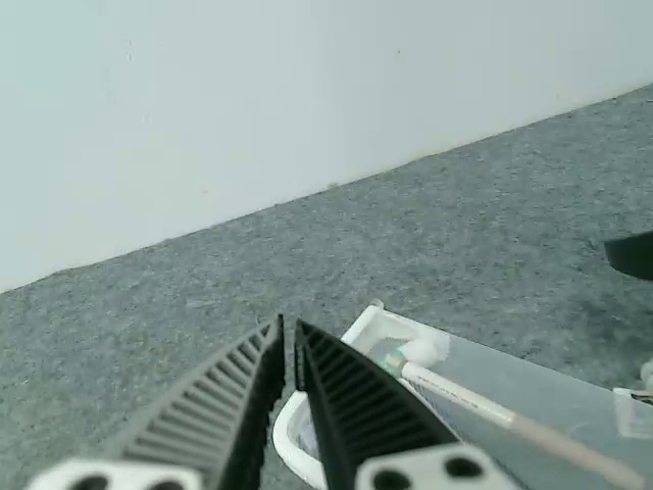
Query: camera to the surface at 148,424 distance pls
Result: The surface at 148,424 sits about 8.4 cm away.
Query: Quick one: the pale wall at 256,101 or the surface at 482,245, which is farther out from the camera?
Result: It's the pale wall at 256,101.
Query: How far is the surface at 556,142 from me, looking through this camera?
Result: Roughly 43.3 cm.
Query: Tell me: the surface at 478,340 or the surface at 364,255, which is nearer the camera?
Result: That's the surface at 478,340.
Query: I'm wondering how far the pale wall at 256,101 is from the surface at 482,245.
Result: Close to 24.8 cm.
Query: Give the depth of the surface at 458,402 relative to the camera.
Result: It's about 25.4 cm away.
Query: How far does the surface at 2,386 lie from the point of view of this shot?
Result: It's 33.1 cm away.
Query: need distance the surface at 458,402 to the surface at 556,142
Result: Somewhere around 29.3 cm.
